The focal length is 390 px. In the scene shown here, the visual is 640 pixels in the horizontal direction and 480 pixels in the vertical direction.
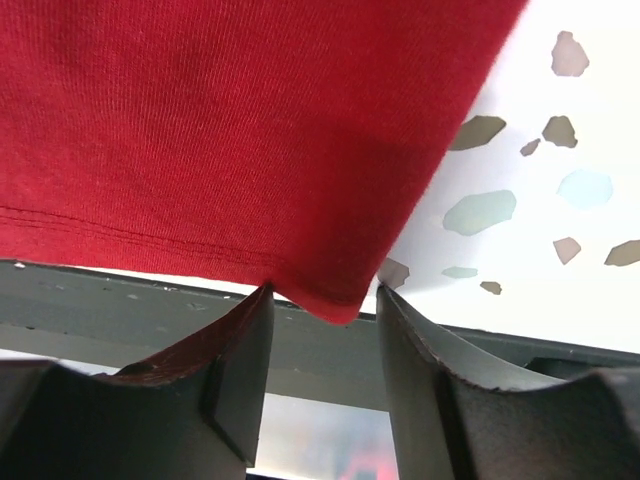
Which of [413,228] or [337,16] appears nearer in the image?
[337,16]

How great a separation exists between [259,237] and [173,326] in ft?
0.33

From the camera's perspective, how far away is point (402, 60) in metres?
0.07

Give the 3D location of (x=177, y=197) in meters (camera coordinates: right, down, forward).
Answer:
(-0.042, -0.014, 0.110)

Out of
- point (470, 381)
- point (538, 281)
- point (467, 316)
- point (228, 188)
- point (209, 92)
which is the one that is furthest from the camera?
point (467, 316)

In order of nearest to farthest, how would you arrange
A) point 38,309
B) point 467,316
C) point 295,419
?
1. point 467,316
2. point 38,309
3. point 295,419

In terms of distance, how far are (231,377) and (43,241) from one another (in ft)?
0.29

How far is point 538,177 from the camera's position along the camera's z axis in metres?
0.10

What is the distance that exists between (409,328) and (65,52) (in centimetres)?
9.6

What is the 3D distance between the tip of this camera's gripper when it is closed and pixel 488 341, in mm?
76

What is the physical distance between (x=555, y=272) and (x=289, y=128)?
0.319 feet

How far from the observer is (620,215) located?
10.4 centimetres

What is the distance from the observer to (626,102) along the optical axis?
0.08 meters

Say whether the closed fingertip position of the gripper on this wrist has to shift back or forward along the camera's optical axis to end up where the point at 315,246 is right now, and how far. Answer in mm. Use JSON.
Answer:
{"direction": "back", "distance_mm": 28}

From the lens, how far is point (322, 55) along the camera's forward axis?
0.08 m

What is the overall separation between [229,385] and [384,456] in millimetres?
335

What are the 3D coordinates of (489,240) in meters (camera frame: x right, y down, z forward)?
(0.049, -0.002, 0.119)

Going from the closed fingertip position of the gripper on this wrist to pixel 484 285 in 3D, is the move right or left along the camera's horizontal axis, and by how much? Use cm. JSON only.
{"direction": "right", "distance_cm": 5.7}

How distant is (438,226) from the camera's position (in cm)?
11.7

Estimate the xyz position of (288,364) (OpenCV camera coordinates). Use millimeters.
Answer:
(-21, 63, 211)

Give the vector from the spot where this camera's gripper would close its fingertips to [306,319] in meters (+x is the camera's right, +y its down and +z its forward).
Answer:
(-0.008, 0.014, 0.022)

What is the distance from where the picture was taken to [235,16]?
7.2 centimetres

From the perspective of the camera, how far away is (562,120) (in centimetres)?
8.5

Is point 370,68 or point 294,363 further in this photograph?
point 294,363

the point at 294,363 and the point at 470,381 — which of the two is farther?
the point at 294,363

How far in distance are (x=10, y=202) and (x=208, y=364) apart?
9.0 centimetres

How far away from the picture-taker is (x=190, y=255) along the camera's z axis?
13.1 centimetres
